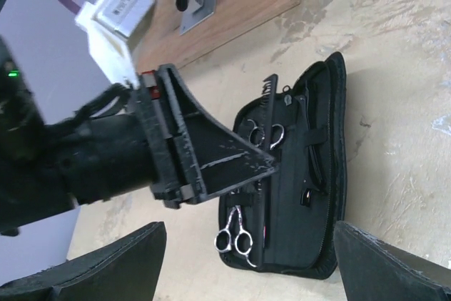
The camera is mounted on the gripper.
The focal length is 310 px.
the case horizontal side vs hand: Right
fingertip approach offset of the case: 0.085 meters
